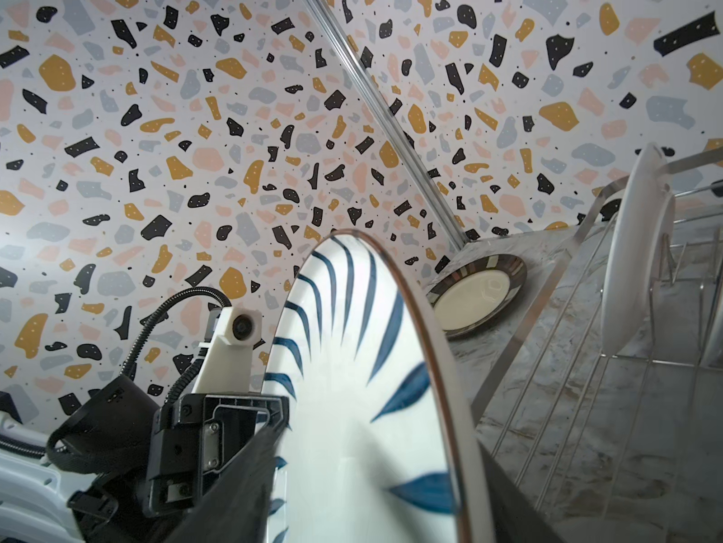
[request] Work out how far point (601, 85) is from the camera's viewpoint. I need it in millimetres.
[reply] 437 mm
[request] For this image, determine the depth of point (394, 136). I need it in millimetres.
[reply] 805 mm
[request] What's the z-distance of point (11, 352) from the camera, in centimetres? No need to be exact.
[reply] 56 cm
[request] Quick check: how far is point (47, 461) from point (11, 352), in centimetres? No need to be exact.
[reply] 44 cm
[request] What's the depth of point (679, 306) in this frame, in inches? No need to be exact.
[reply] 13 in
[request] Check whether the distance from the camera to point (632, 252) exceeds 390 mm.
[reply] no
